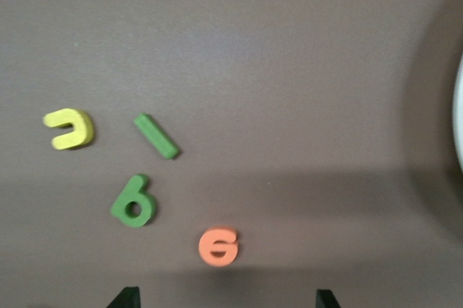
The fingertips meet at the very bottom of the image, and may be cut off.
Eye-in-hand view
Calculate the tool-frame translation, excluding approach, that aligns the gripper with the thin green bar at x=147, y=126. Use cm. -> 5 cm left, 9 cm up.
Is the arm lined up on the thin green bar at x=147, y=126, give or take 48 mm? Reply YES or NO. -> NO.
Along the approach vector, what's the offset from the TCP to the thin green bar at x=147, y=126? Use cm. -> 3 cm.
